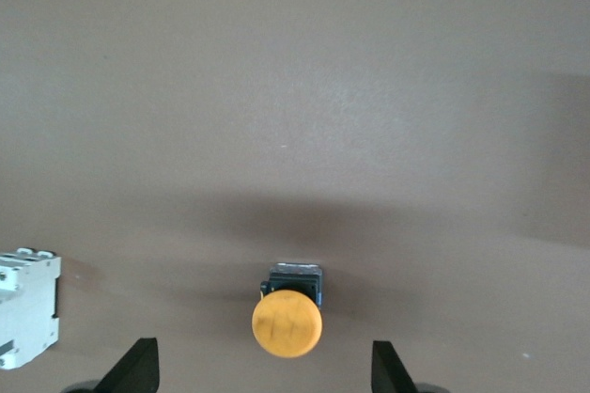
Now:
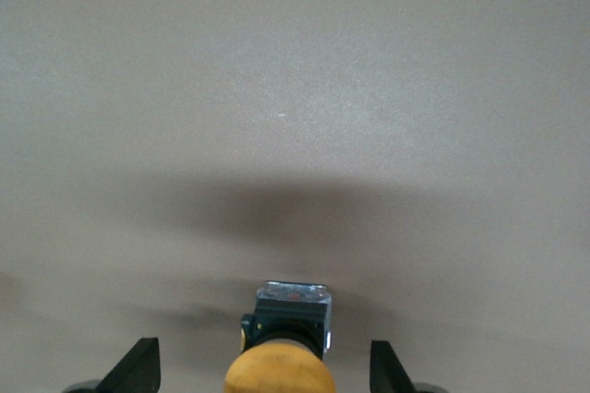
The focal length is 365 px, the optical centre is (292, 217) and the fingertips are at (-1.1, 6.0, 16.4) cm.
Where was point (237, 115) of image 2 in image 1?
[252, 146]
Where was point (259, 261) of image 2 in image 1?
[270, 250]
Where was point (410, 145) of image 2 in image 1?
[373, 164]
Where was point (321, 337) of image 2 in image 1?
[314, 294]
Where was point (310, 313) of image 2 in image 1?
[306, 280]
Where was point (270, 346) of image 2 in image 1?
[280, 292]
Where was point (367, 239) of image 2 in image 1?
[347, 232]
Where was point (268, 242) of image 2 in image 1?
[276, 235]
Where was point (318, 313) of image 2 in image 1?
[312, 280]
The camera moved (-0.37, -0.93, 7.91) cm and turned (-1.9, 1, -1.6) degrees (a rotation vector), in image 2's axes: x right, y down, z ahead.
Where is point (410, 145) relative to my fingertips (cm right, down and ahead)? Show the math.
Same point in image 1: (373, 164)
Lens distortion: small
Corrected for the turn = (373, 164) rotated by (1.9, -1, 1.6) degrees = (368, 154)
Disparity in x = 368 - 410 = -42 px
Pixels from centre = 368 - 292 = 76 px
Depth = (focal length · move right - pixels from centre · move ahead) / disparity = (365 · (-0.37) - 76 · 7.91) / (-42) = (-135.05 - 601.16) / (-42) = -736.21 / (-42) = 17.5 cm
Right of the camera = (x - centre x) · depth / focal length = (410 - 292) · 17.5 / 365 = 5.7 cm
Down from the camera = (y - centre y) · depth / focal length = (145 - 217) · 17.5 / 365 = -3.5 cm
Offset = (right, down, depth) - fingertips = (5.7, -3.5, 17.5) - (-1.1, 6.0, 16.4) = (6.8, -9.5, 1.1) cm
If I closed now, would that point be between the fingertips? no
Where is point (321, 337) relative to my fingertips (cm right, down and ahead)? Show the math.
Same point in image 1: (314, 294)
Lens distortion: small
Corrected for the turn = (314, 294) rotated by (1.9, -1, 1.6) degrees = (306, 282)
Disparity in y = 282 - 337 = -55 px
Pixels from centre = 282 - 217 = 65 px
Depth = (focal length · move down - pixels from centre · move ahead) / disparity = (365 · (-0.93) - 65 · 7.91) / (-55) = (-339.45 - 514.15) / (-55) = -853.6 / (-55) = 15.5 cm
Right of the camera = (x - centre x) · depth / focal length = (321 - 292) · 15.5 / 365 = 1.2 cm
Down from the camera = (y - centre y) · depth / focal length = (337 - 217) · 15.5 / 365 = 5.1 cm
Offset = (right, down, depth) - fingertips = (1.2, 5.1, 15.5) - (-1.1, 6.0, 16.4) = (2.3, -0.9, -0.9) cm
If I closed now, would that point be between the fingertips? maybe
